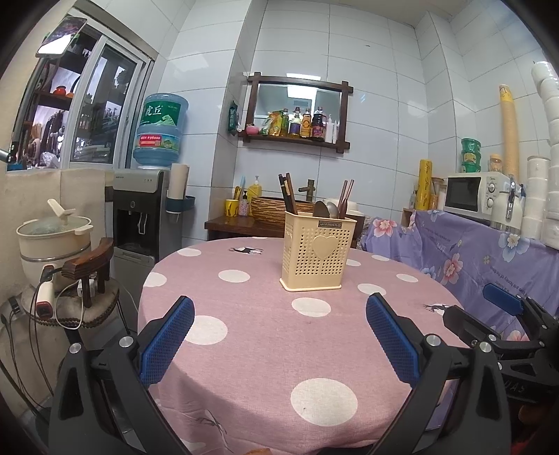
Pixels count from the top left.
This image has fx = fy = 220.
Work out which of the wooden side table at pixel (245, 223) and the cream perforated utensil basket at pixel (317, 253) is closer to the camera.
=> The cream perforated utensil basket
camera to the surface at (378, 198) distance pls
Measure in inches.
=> 57 in
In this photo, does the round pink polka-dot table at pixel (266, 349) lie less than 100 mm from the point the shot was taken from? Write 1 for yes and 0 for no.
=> 0
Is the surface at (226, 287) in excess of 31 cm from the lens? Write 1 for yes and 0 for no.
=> 1
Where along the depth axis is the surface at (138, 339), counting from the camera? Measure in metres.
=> 0.07 m
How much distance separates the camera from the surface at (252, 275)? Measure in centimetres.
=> 48 cm
